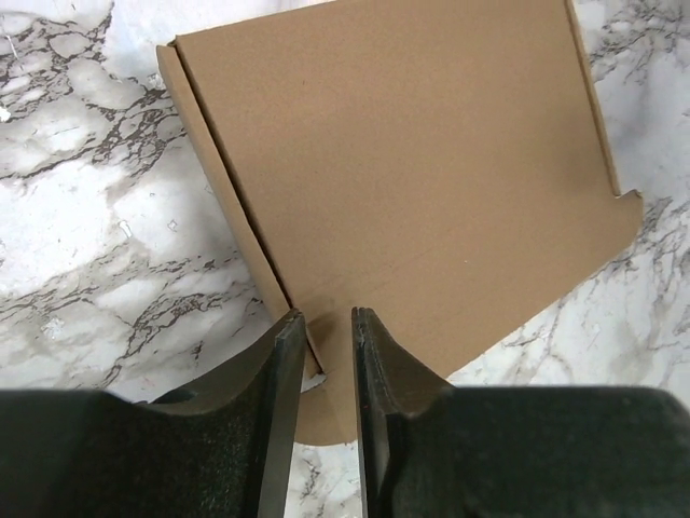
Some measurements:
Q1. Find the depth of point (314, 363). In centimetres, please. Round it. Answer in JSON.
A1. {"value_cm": 16}

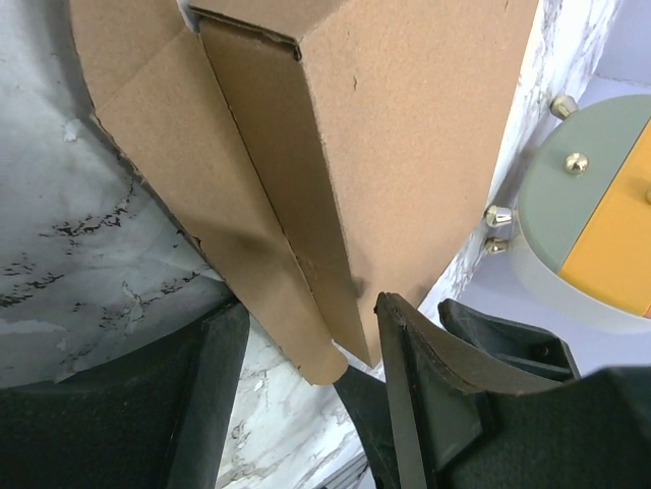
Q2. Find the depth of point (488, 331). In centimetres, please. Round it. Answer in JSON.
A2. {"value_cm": 22}

